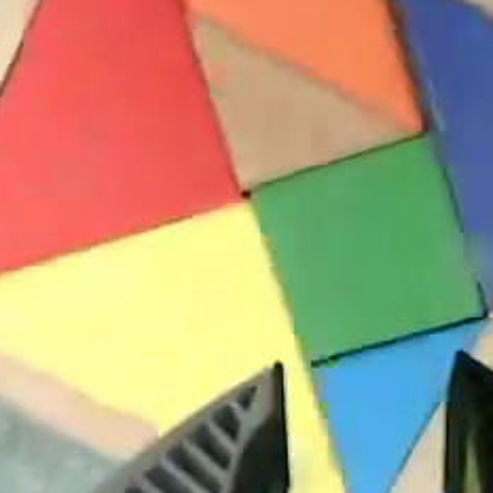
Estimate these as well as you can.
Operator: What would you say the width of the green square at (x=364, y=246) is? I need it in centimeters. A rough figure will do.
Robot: 3 centimeters
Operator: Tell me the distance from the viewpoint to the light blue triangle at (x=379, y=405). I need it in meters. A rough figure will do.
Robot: 0.17 meters
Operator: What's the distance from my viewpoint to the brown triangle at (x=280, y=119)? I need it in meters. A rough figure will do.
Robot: 0.16 meters
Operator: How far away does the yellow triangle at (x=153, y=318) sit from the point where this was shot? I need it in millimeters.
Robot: 171 millimeters
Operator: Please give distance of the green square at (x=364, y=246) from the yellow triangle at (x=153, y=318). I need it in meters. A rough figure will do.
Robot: 0.04 meters
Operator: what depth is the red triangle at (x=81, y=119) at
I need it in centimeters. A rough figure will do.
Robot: 16 centimeters
